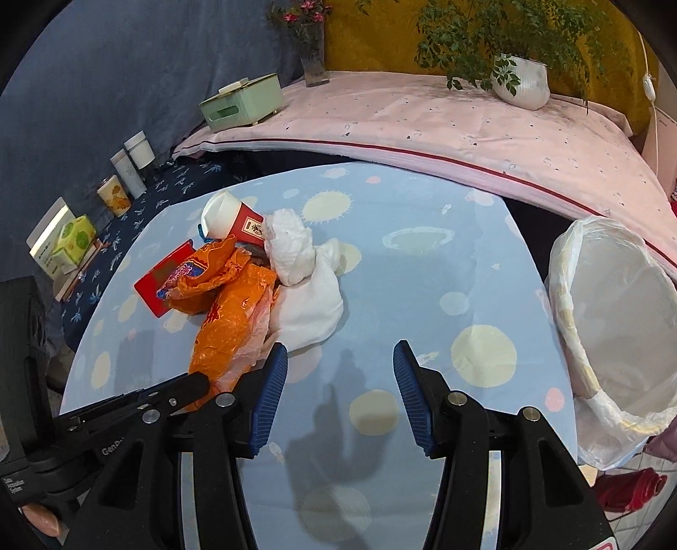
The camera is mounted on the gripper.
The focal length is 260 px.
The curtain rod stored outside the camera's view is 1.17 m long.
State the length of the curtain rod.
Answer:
The curtain rod is 1.17 m long.
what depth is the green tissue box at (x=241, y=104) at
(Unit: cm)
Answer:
~46.9 centimetres.
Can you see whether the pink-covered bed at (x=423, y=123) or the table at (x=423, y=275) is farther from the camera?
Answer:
The pink-covered bed.
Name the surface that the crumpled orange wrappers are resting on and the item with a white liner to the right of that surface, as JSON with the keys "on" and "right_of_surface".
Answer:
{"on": "blue patterned tablecloth", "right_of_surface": "bin"}
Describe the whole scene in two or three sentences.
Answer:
A black two-fingered gripper with blue pads reaches over a light blue spotted tablecloth, where orange wrappers, a paper cup, a red item and crumpled white material are piled together. A lined bin stands to the right. Behind the table, a pink-covered surface holds potted plants and a green box, and more small containers sit to the left.
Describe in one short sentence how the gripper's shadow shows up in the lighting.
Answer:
The light casts a soft, visible shadow of the gripper onto the surface in front of it.
